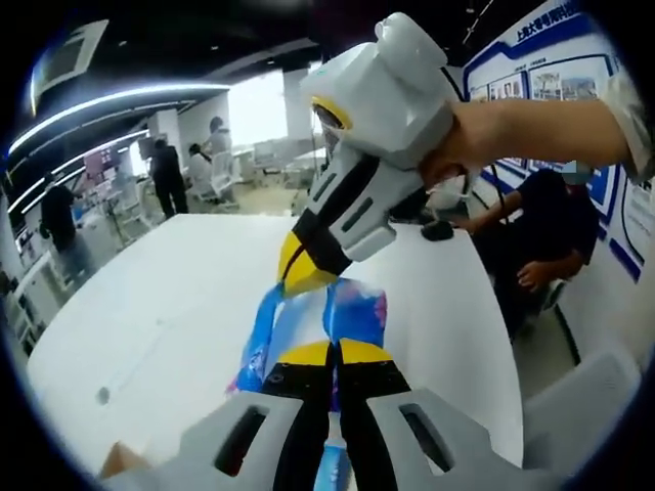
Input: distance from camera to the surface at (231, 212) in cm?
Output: 290 cm.
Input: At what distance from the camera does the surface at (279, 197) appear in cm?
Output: 328 cm.
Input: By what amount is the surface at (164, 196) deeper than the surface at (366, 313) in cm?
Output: 191 cm.
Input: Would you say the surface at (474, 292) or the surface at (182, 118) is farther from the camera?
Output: The surface at (182, 118).
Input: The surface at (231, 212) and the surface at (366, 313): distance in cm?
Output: 321 cm.
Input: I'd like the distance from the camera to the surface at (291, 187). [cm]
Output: 245 cm.
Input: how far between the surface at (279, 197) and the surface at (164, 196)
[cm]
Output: 178 cm.
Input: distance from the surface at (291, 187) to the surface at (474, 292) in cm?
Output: 238 cm.
